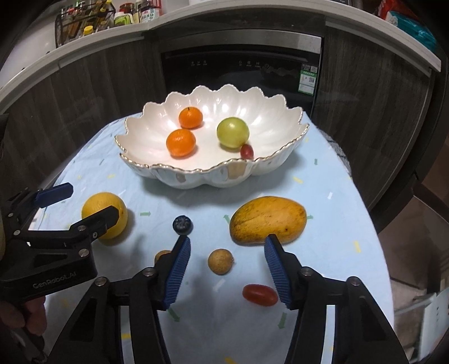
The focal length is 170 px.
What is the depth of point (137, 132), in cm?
25.3
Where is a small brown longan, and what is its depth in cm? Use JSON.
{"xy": [220, 261], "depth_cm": 14.0}
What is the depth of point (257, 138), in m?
0.285
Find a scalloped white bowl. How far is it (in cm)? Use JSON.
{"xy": [276, 129], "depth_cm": 27.2}
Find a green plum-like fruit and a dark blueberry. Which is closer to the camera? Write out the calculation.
Green plum-like fruit: at (233, 132), depth ≈ 23.6 cm
Dark blueberry: at (183, 225), depth ≈ 17.5 cm
Comparison: 17.5 < 23.6
Closer to the camera: dark blueberry
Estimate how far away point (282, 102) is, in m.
0.269
